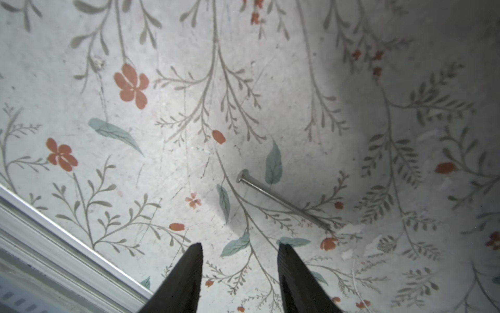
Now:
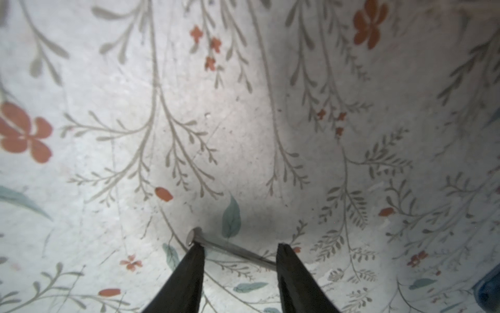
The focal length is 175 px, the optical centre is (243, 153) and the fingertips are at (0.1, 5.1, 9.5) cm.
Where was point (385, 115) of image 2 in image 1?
[430, 50]
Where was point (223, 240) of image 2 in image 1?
[266, 186]
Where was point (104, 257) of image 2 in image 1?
[175, 192]
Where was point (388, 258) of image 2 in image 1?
[455, 232]
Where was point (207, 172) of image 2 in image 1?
[252, 117]
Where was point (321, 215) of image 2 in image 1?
[364, 166]
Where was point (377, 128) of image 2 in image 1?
[422, 65]
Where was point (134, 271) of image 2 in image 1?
[195, 209]
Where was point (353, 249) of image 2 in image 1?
[406, 213]
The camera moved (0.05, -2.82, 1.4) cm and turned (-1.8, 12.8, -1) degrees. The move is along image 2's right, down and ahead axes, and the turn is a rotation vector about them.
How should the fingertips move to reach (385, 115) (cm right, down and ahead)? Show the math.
Match in image 1: (430, 50)
Lens distortion: small, but non-square pixels can throw off triangulation
Depth ≈ 8.0 cm
Right of the camera = (x - centre x) × depth / focal length = (385 - 243) × 8.0 / 175 = 6.5 cm
Down from the camera = (y - centre y) × depth / focal length = (115 - 153) × 8.0 / 175 = -1.7 cm
From the fingertips = (right, down, depth) - fingertips = (6.5, -1.7, 8.0) - (0.1, 5.1, 9.5) = (6.4, -6.8, -1.5) cm
Between the fingers? no
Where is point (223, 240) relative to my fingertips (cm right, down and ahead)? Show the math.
Match in image 1: (266, 186)
Lens distortion: small
With the camera's turn undone = (266, 186) rotated by (1.8, -12.8, 1) degrees = (226, 180)
Disparity in y = 180 - 240 = -60 px
Pixels from centre = 180 - 153 = 27 px
Depth = (focal length × move down - pixels from centre × move ahead) / disparity = (175 × (-2.82) - 27 × 1.4) / (-60) = (-493.5 - 37.8) / (-60) = -531.3 / (-60) = 8.9 cm
Right of the camera ≈ -1.0 cm
Down from the camera ≈ 4.1 cm
From the fingertips = (right, down, depth) - fingertips = (-1.0, 4.1, 8.9) - (0.1, 5.1, 9.5) = (-1.1, -1.0, -0.6) cm
Between the fingers? maybe
